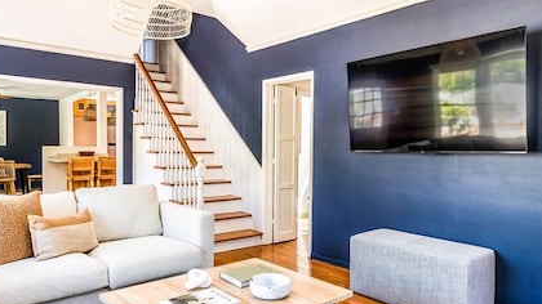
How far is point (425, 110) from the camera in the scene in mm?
3208

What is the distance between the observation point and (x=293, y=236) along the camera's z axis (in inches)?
204

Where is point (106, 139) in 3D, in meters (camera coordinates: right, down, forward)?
(-3.62, -0.25, 8.88)

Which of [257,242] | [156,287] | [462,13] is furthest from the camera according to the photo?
[257,242]

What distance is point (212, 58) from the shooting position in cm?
585

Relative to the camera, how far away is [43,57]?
484cm

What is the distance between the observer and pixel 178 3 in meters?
2.54

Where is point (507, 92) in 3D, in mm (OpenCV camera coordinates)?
(1578, -395, 2701)

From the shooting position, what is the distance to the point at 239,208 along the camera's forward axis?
5189 mm

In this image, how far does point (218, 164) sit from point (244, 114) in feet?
2.77

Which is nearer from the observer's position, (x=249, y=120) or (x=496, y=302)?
(x=496, y=302)

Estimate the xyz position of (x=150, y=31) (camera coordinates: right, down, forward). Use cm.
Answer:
(-93, -92, 315)

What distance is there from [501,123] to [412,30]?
44.5 inches

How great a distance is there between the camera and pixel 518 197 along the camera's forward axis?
9.08 ft

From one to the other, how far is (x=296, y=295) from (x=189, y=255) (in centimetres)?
120

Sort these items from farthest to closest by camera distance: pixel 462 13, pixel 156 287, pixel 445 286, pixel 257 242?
1. pixel 257 242
2. pixel 462 13
3. pixel 445 286
4. pixel 156 287

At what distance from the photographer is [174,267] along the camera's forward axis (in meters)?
2.85

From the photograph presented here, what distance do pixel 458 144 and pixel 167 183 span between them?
3130 millimetres

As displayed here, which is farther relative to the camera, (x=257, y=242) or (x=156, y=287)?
(x=257, y=242)

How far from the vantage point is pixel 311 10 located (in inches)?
161

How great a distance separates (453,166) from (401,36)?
1.20 meters

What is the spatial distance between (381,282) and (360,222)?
2.80 ft

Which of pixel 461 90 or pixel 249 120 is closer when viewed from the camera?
pixel 461 90
